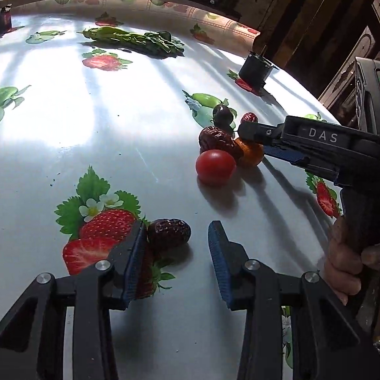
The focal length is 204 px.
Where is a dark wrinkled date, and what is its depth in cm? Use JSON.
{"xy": [168, 234], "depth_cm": 11.9}
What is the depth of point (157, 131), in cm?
18.9
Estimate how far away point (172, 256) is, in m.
0.124
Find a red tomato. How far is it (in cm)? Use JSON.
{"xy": [214, 167], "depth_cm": 15.7}
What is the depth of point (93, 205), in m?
0.127
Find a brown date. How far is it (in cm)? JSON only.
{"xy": [216, 142], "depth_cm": 17.5}
